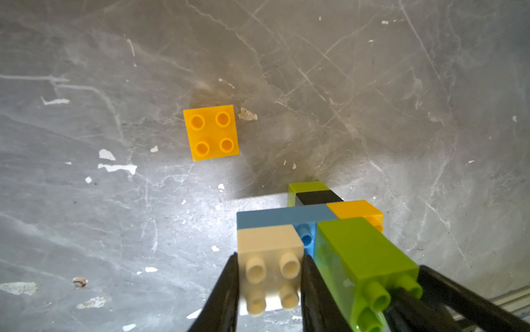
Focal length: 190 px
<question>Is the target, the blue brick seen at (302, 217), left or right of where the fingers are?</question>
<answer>right</answer>
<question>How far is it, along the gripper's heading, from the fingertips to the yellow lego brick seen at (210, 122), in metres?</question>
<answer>0.057 m</answer>
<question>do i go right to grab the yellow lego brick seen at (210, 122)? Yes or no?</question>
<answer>no</answer>
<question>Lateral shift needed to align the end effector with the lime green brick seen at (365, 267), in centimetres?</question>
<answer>right 4.3 cm</answer>
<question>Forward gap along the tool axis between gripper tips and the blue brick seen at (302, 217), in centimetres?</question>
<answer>2.6 cm</answer>
